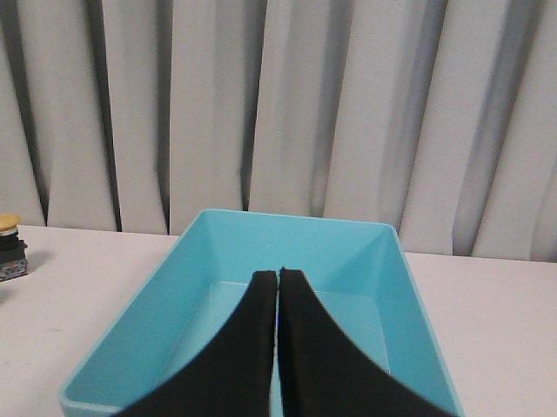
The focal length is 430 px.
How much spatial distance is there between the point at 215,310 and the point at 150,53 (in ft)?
1.17

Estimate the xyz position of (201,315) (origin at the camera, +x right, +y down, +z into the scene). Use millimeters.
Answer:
(-86, 136, 497)

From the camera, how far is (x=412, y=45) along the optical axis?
0.57 m

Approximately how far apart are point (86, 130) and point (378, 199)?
0.45 meters

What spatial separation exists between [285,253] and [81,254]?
1.002 feet

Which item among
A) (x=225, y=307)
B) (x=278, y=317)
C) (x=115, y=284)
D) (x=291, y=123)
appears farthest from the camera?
(x=291, y=123)

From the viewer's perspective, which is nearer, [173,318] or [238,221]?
[173,318]

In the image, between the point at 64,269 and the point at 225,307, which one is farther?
the point at 64,269

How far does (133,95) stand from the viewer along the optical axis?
1.968 ft

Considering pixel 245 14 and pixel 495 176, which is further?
pixel 495 176

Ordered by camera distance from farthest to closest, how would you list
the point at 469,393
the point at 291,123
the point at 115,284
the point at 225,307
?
the point at 291,123 > the point at 115,284 > the point at 225,307 > the point at 469,393

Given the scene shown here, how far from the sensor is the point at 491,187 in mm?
636

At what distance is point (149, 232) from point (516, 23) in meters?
0.60

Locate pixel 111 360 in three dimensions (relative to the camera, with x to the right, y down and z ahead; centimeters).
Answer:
(-11.7, 11.6, 30.7)

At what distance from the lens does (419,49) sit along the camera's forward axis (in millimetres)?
575

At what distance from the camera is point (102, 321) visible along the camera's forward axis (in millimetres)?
488

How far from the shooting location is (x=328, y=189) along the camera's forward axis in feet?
2.15

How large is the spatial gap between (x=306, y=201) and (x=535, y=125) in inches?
13.21

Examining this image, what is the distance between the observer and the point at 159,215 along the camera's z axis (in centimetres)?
68.8

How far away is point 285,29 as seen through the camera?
1.811ft

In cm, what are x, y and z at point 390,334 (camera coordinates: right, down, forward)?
(12.0, 14.3, 45.2)

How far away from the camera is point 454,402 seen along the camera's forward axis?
263mm

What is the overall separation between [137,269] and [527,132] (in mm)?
573
